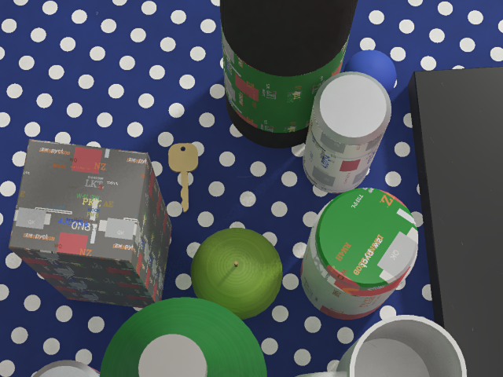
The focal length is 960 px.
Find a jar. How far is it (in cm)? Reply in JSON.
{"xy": [358, 253], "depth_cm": 61.5}
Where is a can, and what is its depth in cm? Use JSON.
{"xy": [345, 130], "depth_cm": 64.4}
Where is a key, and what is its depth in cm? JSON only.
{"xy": [183, 166], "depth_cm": 77.2}
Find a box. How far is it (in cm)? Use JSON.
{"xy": [93, 223], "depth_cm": 56.2}
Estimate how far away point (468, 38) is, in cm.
80.7
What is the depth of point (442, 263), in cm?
72.4
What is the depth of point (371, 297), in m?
0.63
